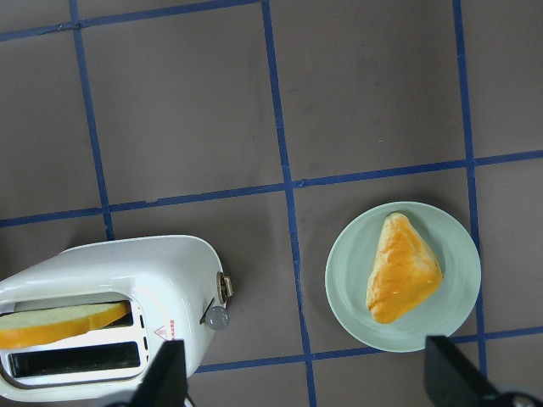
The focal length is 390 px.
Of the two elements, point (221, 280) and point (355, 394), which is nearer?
point (221, 280)

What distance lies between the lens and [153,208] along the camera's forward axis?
52.3 centimetres

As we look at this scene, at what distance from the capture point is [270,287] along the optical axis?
533 millimetres

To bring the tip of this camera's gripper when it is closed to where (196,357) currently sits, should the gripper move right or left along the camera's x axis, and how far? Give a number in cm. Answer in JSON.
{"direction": "left", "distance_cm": 8.9}

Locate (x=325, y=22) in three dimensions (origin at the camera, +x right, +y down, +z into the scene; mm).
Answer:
(62, -225, 493)

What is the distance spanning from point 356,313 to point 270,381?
0.16 meters

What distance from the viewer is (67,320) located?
31.8cm

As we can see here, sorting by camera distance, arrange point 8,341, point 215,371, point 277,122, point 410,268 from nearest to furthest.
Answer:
1. point 8,341
2. point 410,268
3. point 277,122
4. point 215,371

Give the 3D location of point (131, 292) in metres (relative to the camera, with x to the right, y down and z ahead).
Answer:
(-0.136, 0.086, 0.367)

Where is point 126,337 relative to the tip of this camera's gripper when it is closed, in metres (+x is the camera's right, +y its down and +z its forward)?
(-0.155, 0.071, 0.217)

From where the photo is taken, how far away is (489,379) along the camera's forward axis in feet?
1.79

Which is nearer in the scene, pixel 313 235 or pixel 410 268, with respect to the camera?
pixel 410 268

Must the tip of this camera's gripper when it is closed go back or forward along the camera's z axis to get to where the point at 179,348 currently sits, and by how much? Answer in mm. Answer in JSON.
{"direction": "back", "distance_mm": 24}

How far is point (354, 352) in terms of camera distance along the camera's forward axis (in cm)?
54.2

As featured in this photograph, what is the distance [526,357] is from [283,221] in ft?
1.27

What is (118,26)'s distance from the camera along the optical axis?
0.50 m

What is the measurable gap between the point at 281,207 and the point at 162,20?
0.925 ft

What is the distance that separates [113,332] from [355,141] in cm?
35.7

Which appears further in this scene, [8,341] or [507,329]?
[507,329]

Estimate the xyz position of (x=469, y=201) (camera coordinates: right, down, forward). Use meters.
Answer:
(0.255, 0.001, 0.516)

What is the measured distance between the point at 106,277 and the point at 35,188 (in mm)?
239

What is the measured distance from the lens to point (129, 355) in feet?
1.27

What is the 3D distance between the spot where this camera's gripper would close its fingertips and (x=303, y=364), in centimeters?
42.1

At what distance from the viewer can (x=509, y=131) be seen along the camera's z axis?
0.51 meters

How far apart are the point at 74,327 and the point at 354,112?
0.39 metres

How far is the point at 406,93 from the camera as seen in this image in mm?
502

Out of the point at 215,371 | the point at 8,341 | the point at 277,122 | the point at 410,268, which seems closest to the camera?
the point at 8,341
